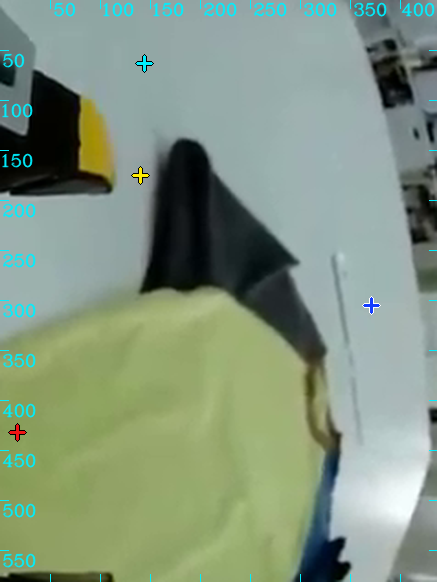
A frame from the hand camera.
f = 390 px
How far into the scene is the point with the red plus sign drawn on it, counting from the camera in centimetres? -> approx. 17.2 cm
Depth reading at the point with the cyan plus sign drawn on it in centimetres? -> approx. 27.9 cm
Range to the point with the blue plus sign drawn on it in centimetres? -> approx. 62.7 cm
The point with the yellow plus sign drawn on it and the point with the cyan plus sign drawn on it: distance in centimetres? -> approx. 10.8 cm
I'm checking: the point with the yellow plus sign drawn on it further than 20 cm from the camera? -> yes
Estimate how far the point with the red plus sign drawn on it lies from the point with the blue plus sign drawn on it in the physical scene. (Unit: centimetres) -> approx. 58.4 cm
